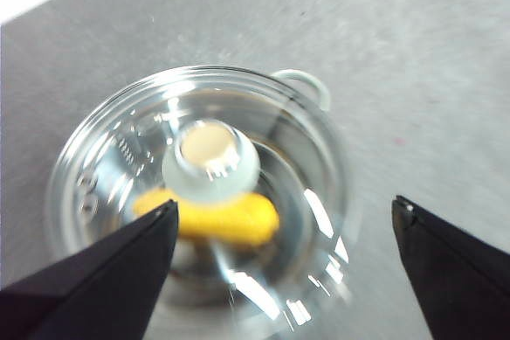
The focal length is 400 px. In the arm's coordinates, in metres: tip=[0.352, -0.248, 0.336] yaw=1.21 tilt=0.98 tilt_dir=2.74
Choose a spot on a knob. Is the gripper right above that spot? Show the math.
Knob: pixel (210, 161)
Where the gripper would land: (270, 317)
Offset right in the picture ≈ -0.046 m
Offset up in the picture ≈ 0.086 m
Picture right, in the arm's axes = (cos(yaw), sin(yaw)) = (cos(1.21), sin(1.21)) = (0.353, 0.936)
Picture up, in the arm's axes = (-sin(yaw), cos(yaw)) = (-0.936, 0.353)
Move = offset right × picture right + offset up × picture up = -0.046 × (0.353, 0.936) + 0.086 × (-0.936, 0.353) = (-0.097, -0.013) m
Goal = tip + move = (0.352, -0.248) + (-0.097, -0.013) = (0.255, -0.261) m
Distance to move = √((-0.097)² + (-0.013)²) = 0.098 m
Lined up (within 0.02 m)? 0.098 ≥ 0.02, so no
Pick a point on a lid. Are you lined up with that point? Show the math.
Lid: pixel (113, 157)
Where the gripper would land: (270, 317)
Offset right in the picture ≈ -0.141 m
Offset up in the picture ≈ 0.127 m
Picture right, in the arm's axes = (cos(yaw), sin(yaw)) = (cos(1.21), sin(1.21)) = (0.353, 0.936)
Picture up, in the arm's axes = (-sin(yaw), cos(yaw)) = (-0.936, 0.353)
Move = offset right × picture right + offset up × picture up = -0.141 × (0.353, 0.936) + 0.127 × (-0.936, 0.353) = (-0.169, -0.087) m
Goal = tip + move = (0.352, -0.248) + (-0.169, -0.087) = (0.183, -0.335) m
Distance to move = √((-0.169)² + (-0.087)²) = 0.190 m
Lined up (within 0.02 m)? 0.190 ≥ 0.02, so no
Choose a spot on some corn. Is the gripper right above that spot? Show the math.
Corn: pixel (229, 218)
Where the gripper would land: (270, 317)
Offset right in the picture ≈ -0.038 m
Offset up in the picture ≈ 0.087 m
Picture right, in the arm's axes = (cos(yaw), sin(yaw)) = (cos(1.21), sin(1.21)) = (0.353, 0.936)
Picture up, in the arm's axes = (-sin(yaw), cos(yaw)) = (-0.936, 0.353)
Move = offset right × picture right + offset up × picture up = -0.038 × (0.353, 0.936) + 0.087 × (-0.936, 0.353) = (-0.095, -0.005) m
Goal = tip + move = (0.352, -0.248) + (-0.095, -0.005) = (0.257, -0.253) m
Distance to move = √((-0.095)² + (-0.005)²) = 0.095 m
Lined up (within 0.02 m)? 0.095 ≥ 0.02, so no
